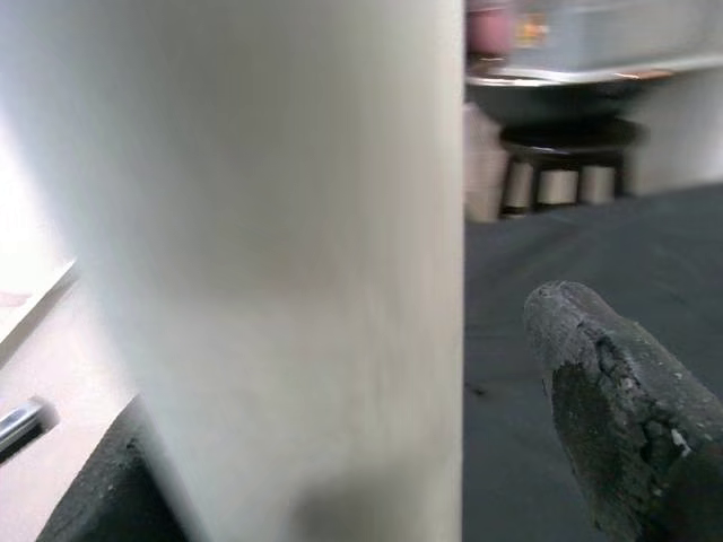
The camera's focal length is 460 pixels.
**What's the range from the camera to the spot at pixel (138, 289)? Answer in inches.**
The camera is 2.4in from the spot at pixel (138, 289).

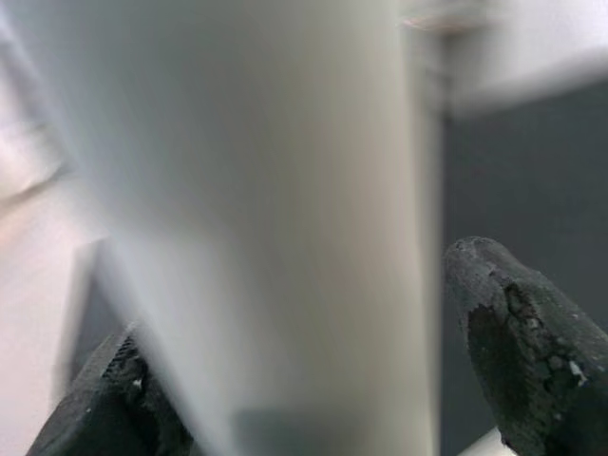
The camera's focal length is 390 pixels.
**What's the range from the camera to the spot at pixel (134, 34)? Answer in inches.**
The camera is 1.9in from the spot at pixel (134, 34).

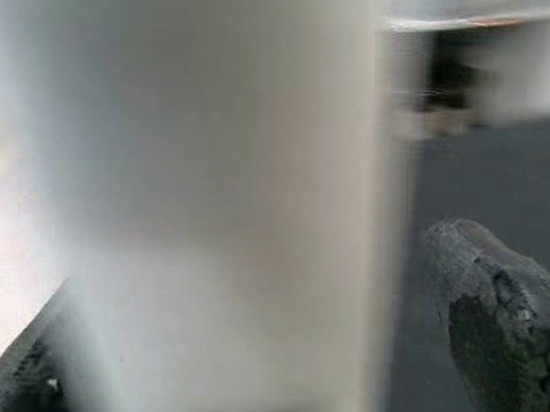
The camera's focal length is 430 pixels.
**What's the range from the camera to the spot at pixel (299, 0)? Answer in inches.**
The camera is 1.8in from the spot at pixel (299, 0).

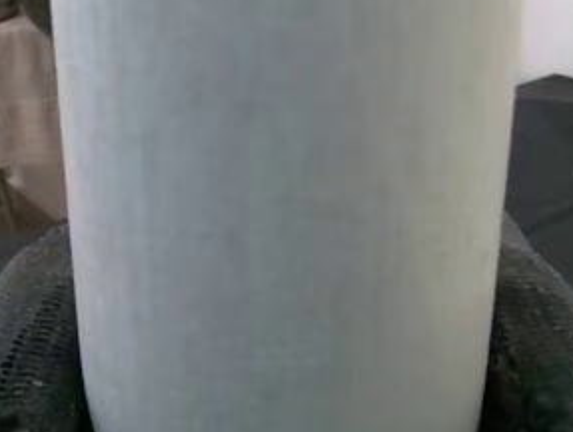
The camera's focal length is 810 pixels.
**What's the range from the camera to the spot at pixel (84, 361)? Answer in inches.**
The camera is 2.5in from the spot at pixel (84, 361).

